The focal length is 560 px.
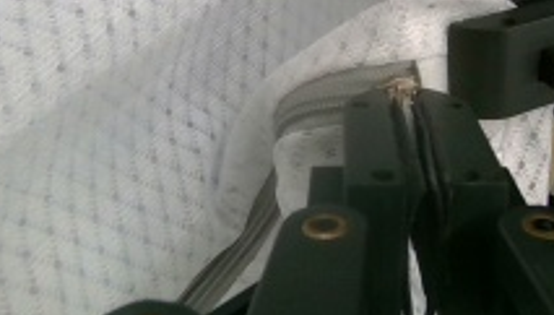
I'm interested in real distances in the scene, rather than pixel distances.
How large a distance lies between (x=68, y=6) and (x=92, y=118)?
2.9cm

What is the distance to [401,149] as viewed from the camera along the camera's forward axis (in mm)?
92

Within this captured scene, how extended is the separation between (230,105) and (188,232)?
0.131 feet

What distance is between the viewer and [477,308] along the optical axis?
0.082 metres

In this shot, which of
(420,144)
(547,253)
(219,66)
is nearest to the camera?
(547,253)

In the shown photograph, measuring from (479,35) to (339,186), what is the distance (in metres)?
0.070

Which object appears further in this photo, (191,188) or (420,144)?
(191,188)

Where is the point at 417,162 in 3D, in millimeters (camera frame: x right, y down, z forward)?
(23, 1, 91)

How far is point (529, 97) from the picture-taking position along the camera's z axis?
14.3 centimetres

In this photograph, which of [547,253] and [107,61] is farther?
[107,61]

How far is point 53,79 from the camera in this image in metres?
0.144

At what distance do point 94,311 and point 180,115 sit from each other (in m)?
0.055

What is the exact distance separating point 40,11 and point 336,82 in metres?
0.075

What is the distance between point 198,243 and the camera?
0.520 ft

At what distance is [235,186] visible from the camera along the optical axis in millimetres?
168

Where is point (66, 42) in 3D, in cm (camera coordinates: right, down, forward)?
(-5.2, -2.9, 14.6)

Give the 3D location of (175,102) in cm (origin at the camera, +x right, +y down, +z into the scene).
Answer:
(-2.8, -1.6, 16.4)

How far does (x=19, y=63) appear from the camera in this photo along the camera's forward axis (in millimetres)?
140

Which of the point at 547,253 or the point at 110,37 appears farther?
the point at 110,37

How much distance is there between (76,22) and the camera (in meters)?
0.147

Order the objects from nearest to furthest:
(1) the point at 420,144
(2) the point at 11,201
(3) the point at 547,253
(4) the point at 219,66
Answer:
(3) the point at 547,253, (1) the point at 420,144, (2) the point at 11,201, (4) the point at 219,66

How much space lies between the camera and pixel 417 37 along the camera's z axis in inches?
5.30
